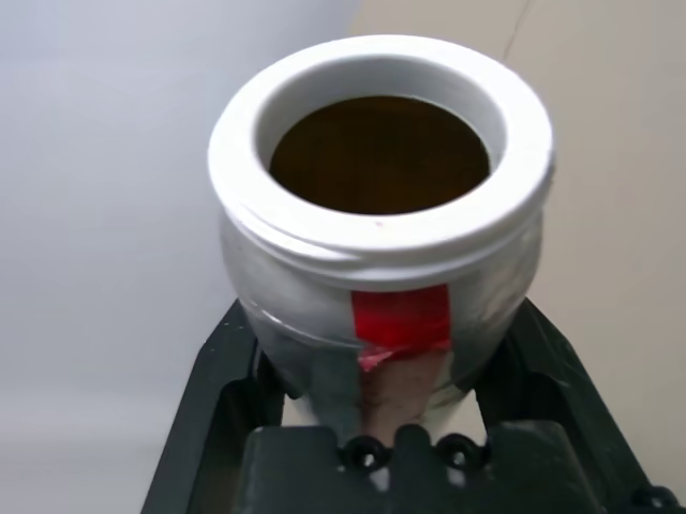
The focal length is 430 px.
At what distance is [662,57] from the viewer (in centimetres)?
28.5

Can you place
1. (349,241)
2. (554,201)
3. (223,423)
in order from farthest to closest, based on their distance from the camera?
(554,201), (223,423), (349,241)

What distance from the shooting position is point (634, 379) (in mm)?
250

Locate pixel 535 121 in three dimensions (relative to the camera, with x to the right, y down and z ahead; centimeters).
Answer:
(2.8, -2.0, 6.1)

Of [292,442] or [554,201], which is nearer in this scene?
[292,442]

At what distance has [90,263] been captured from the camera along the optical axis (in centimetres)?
42.8

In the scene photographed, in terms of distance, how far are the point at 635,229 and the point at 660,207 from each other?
1.9 cm

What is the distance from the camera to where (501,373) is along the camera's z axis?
87 mm

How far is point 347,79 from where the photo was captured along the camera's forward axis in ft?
0.240

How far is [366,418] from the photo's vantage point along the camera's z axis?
8.5 centimetres

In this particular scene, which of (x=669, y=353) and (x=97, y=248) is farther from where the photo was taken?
(x=97, y=248)

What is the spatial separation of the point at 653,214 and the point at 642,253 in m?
0.025

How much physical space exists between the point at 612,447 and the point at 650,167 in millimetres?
276

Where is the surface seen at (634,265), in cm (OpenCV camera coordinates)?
(18.5, 0.4, 26.7)

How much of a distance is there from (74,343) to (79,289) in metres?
0.053

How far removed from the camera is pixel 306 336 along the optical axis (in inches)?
2.62

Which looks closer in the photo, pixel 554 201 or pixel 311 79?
pixel 311 79

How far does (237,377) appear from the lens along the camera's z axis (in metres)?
0.080

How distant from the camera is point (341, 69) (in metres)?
0.072

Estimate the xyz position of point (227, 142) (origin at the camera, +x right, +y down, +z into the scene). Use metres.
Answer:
(-0.018, -0.018, 0.064)

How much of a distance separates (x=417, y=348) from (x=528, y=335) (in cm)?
3.4

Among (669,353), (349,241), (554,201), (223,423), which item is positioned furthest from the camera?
(554,201)
